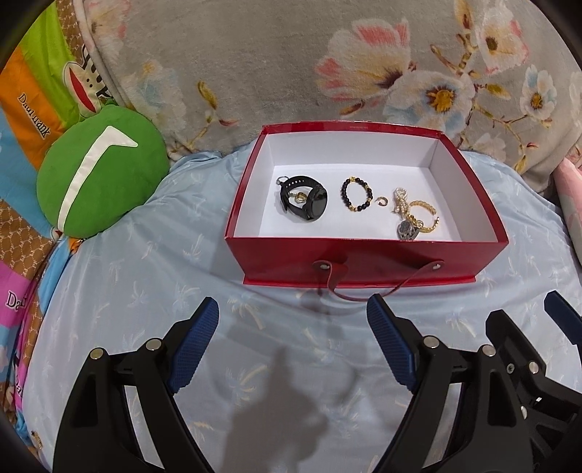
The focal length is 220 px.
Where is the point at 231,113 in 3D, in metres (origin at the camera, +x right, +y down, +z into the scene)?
(-0.123, -0.254, 0.402)

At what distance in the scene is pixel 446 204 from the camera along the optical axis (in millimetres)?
318

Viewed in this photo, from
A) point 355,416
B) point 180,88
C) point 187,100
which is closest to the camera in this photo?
point 355,416

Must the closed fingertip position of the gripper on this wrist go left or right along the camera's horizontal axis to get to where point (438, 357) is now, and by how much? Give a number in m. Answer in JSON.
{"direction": "right", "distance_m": 0.053}

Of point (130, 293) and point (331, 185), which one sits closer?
point (130, 293)

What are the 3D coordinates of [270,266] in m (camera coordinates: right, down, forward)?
(-0.023, 0.033, 0.241)

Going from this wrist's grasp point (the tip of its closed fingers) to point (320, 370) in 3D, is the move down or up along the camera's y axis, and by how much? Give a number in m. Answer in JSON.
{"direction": "down", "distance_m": 0.100}

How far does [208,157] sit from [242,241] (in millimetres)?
369

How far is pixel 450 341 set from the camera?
19.1 centimetres

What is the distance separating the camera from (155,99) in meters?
0.360

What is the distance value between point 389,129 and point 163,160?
50.2 centimetres

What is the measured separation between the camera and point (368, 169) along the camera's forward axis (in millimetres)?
383

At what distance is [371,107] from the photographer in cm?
37.5

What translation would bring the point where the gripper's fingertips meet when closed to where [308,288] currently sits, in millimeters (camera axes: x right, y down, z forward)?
(21, 27, 129)

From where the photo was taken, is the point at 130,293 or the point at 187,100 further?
the point at 187,100

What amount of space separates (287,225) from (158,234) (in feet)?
0.745

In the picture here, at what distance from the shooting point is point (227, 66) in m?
0.313

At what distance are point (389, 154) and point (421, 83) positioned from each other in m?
0.173

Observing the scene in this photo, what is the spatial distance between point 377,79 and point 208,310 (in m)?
0.441

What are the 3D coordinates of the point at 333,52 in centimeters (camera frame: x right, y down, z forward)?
(7.3, -31.5, 28.3)

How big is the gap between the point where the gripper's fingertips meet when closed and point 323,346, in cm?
11.9

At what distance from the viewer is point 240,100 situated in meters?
0.379

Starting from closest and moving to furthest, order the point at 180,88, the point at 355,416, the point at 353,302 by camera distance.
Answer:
the point at 355,416
the point at 353,302
the point at 180,88

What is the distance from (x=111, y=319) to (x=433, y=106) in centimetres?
68.8

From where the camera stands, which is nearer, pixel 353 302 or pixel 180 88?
pixel 353 302

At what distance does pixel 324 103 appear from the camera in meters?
0.382

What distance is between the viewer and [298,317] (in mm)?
236
